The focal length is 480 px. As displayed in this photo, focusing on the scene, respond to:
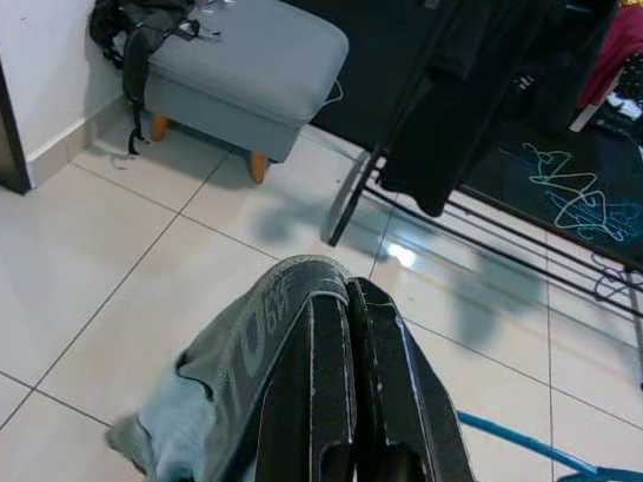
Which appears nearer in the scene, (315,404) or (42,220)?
(315,404)

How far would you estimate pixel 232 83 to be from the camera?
1.090 m

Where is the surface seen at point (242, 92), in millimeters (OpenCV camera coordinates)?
(-184, -343, 1097)

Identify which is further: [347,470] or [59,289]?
[59,289]

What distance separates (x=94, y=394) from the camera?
0.900 metres

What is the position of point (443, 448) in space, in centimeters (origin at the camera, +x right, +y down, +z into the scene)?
(1.7, 2.9, 6.7)

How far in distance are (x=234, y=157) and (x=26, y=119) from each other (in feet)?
1.725

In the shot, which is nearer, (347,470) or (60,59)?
(347,470)

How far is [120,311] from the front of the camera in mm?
999

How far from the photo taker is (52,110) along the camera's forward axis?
41.65 inches

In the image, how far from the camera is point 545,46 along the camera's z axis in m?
0.978

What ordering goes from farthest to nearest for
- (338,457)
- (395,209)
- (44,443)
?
(395,209) > (44,443) > (338,457)

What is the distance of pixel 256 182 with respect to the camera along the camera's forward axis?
132.7 centimetres

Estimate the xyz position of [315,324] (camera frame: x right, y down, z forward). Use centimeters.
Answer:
(-0.1, 1.4, 8.2)

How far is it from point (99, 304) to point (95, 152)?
44.0 cm

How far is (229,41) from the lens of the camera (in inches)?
45.13

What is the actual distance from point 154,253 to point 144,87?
40.7cm

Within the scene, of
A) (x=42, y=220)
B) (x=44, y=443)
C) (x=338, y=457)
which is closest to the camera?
(x=338, y=457)

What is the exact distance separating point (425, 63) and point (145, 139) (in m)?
0.767

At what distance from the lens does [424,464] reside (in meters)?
0.064

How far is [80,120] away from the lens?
3.814ft

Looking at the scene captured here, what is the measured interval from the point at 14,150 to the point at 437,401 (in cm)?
116.4

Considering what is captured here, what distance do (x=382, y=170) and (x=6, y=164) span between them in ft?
2.798
